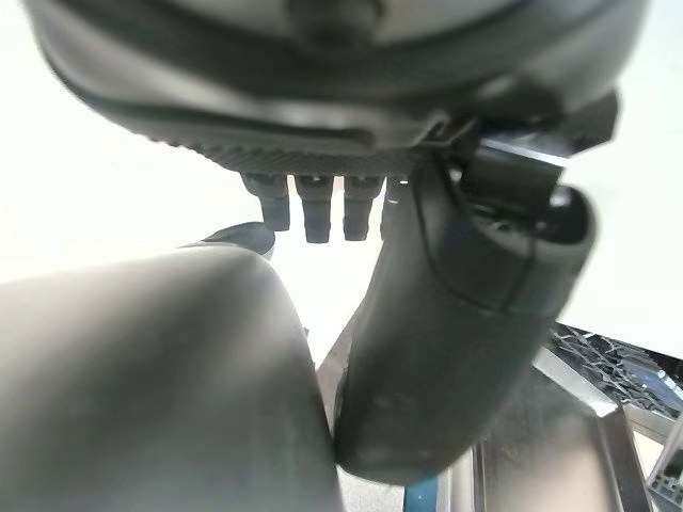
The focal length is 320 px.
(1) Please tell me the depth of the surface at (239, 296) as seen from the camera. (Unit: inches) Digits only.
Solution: 2.7
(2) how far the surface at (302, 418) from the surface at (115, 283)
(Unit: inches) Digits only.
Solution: 1.9
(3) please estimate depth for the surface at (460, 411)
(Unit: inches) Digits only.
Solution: 2.8
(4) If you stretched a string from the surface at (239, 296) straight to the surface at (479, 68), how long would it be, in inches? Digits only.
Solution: 2.4
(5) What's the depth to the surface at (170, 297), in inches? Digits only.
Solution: 2.4
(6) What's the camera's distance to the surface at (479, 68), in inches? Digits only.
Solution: 2.0
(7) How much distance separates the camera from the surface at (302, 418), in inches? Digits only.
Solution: 3.0
